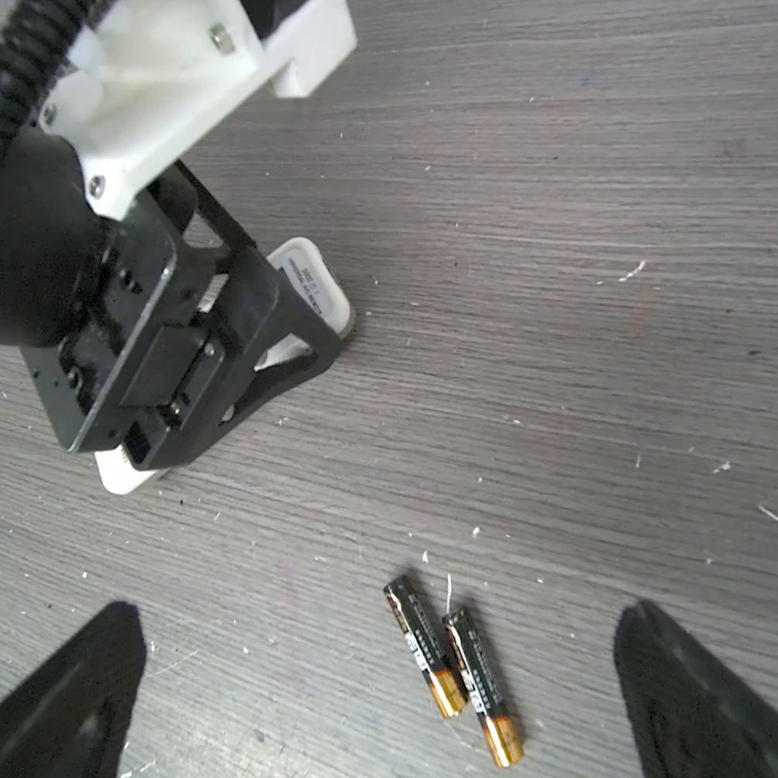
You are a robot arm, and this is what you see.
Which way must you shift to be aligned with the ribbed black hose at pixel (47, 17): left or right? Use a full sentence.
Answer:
The ribbed black hose at pixel (47, 17) is positioned to the gripper's left.
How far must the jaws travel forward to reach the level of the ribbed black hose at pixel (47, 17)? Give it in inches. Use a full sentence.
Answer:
Along the gripper's pointing direction, the ribbed black hose at pixel (47, 17) lies ahead of the fingertips by 2.1 inches.
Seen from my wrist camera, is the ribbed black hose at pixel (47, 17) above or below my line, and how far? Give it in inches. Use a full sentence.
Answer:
In the gripper frame, the vertical correction needed to align with the ribbed black hose at pixel (47, 17) is 3.6 inches up.
